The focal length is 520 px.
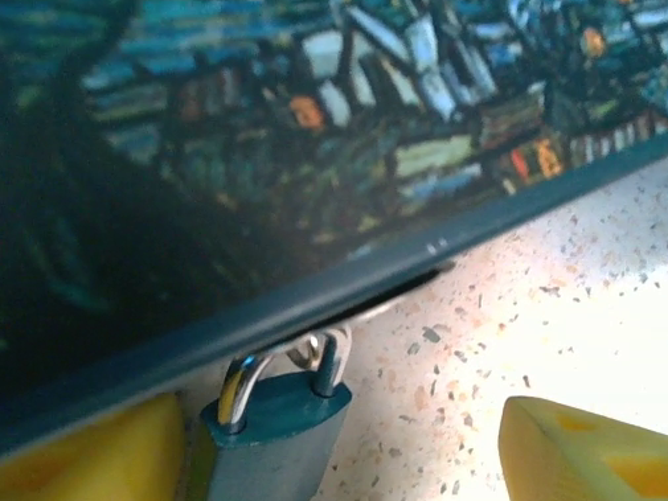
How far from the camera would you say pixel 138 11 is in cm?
3.7

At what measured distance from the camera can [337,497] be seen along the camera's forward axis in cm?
10.8

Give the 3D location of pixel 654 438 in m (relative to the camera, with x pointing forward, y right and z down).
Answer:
(0.072, 0.045, 0.026)

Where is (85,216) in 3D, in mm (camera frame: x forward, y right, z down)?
(34, -17, -2)

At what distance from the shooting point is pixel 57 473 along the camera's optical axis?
0.216 feet

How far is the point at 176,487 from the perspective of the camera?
92 millimetres

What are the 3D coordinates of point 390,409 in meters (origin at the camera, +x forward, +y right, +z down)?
(0.117, 0.013, 0.036)

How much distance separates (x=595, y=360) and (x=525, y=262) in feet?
0.109

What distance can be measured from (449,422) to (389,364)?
2.0cm

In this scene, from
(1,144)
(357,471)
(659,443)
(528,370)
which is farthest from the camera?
(528,370)

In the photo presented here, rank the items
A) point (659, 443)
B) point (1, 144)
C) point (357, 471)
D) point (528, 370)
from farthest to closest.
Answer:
point (528, 370)
point (357, 471)
point (659, 443)
point (1, 144)

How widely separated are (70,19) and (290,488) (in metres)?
0.078

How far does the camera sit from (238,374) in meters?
0.078

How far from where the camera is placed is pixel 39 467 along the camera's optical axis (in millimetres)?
71

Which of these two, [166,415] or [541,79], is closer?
[541,79]

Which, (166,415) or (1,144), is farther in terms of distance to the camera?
(166,415)

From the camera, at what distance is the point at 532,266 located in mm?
141

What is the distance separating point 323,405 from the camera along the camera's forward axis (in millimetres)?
86

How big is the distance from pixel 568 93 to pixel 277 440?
62 mm

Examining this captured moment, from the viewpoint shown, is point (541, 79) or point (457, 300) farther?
point (457, 300)

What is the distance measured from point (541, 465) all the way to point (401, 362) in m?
0.046

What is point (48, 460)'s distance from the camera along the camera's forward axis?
71mm

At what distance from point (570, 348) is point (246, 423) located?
0.098 meters
